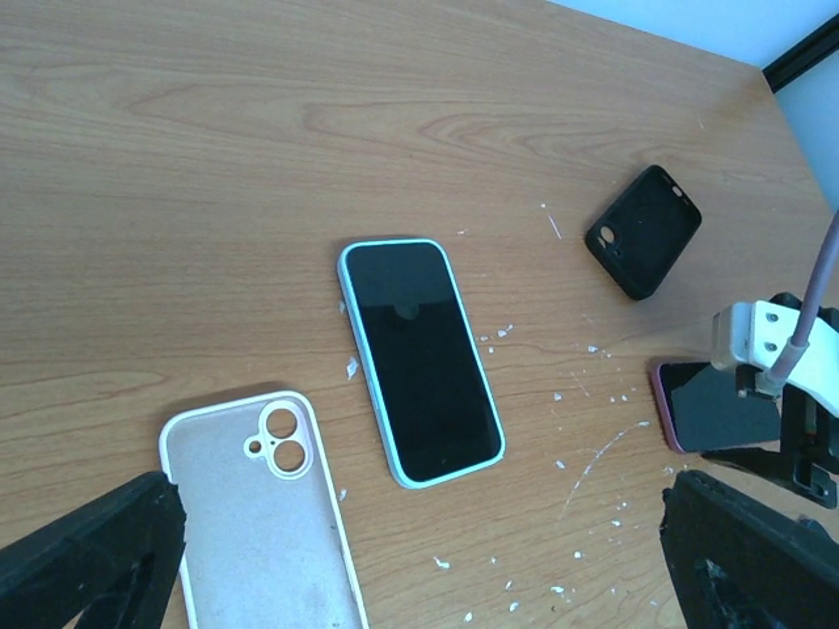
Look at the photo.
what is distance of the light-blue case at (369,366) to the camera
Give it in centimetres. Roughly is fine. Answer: It's roughly 29 cm from the lens.
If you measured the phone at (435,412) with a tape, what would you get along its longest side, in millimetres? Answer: 151 mm.
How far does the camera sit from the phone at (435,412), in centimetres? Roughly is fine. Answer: 30 cm, roughly.
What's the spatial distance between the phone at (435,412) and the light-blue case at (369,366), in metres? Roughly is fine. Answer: It comes to 0.05 m.
